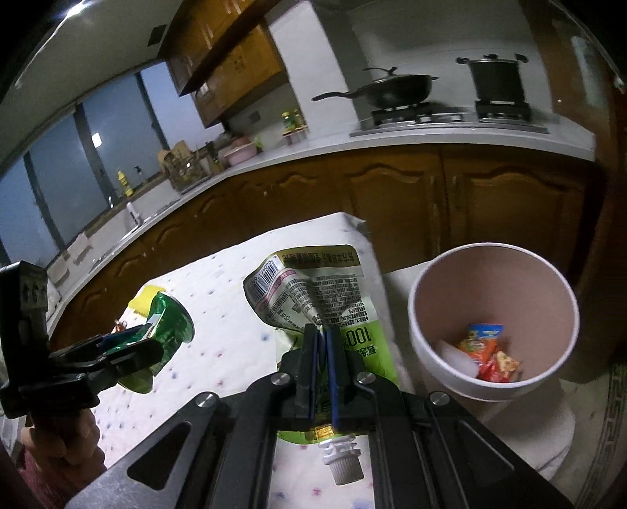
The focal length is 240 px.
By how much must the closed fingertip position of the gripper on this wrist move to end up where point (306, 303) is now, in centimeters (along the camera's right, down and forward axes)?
(-0.7, -1.8, -0.2)

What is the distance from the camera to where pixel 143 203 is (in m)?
1.492

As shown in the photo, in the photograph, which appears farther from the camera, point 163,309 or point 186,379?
point 186,379

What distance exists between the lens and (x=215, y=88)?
1.349 meters

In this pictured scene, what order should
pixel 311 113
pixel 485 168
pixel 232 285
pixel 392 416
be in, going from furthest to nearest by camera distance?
pixel 311 113 → pixel 485 168 → pixel 232 285 → pixel 392 416

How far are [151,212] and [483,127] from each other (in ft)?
6.856

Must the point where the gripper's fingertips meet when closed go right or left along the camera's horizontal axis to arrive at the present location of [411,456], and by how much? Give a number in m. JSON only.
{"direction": "right", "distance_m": 0.023}

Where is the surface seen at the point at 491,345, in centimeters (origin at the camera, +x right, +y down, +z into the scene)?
(25.7, 11.4, 27.7)

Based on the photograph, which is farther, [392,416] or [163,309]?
[163,309]

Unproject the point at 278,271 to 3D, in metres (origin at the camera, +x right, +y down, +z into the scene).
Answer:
(-0.023, 0.002, 0.138)

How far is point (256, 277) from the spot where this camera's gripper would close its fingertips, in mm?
53

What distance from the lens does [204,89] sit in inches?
56.06

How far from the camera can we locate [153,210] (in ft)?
5.122

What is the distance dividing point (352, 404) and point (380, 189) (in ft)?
2.718

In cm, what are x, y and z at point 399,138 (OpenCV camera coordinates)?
(24.2, -38.8, 61.6)

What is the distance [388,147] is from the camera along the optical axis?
2.214 ft

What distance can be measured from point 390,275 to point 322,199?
539mm

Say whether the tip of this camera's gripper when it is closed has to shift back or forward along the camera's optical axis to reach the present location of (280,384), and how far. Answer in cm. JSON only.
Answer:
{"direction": "back", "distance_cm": 5.3}

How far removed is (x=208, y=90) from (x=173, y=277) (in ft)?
5.771

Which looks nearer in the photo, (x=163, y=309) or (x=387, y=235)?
(x=163, y=309)

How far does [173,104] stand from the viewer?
5.056 ft

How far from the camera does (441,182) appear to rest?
63.1 cm

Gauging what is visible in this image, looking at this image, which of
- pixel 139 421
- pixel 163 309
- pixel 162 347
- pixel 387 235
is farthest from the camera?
pixel 387 235

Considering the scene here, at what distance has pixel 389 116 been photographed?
31.77 inches

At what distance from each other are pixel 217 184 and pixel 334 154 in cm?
99.5

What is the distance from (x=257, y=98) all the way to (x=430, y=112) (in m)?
1.350

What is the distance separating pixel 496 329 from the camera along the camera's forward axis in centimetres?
29.2
